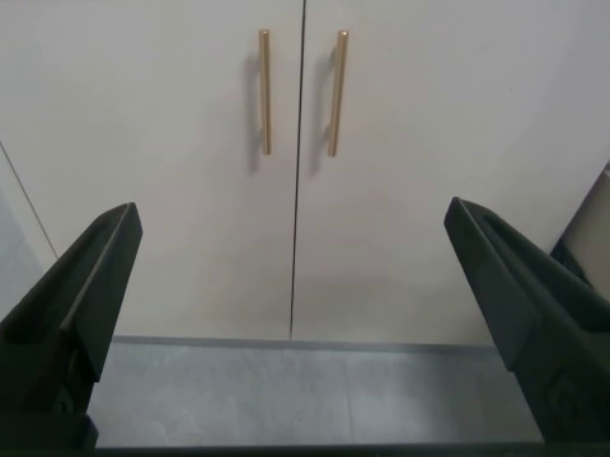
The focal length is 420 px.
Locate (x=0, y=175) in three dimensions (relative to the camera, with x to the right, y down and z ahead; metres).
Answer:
(-0.416, -0.073, 0.524)

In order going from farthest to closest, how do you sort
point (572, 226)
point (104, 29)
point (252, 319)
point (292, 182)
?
1. point (252, 319)
2. point (572, 226)
3. point (292, 182)
4. point (104, 29)

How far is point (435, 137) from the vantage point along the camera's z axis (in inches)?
20.50

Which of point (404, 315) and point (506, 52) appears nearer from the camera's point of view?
point (506, 52)

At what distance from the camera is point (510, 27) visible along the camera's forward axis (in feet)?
1.432

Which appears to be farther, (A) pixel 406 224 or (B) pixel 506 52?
(A) pixel 406 224

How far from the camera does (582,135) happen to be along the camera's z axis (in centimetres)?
53.1

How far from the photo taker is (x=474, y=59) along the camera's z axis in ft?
1.497

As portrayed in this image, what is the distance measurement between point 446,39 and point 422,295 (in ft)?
1.425

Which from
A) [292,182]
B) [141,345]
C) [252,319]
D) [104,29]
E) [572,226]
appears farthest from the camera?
[141,345]

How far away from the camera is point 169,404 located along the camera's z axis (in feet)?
2.674

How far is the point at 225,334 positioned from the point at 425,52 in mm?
603

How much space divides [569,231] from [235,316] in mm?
561

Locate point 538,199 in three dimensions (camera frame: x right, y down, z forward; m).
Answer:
(0.318, -0.039, 0.599)

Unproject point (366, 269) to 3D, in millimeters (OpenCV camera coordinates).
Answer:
(97, 67, 685)

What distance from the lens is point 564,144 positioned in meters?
0.538

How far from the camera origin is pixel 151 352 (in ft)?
2.963

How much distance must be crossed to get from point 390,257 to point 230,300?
11.30 inches

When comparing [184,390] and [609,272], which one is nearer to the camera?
[609,272]

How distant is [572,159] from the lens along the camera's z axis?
21.87 inches

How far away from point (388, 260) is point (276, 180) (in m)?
0.238

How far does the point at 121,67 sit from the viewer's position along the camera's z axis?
1.433 feet

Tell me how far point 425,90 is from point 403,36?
69 mm
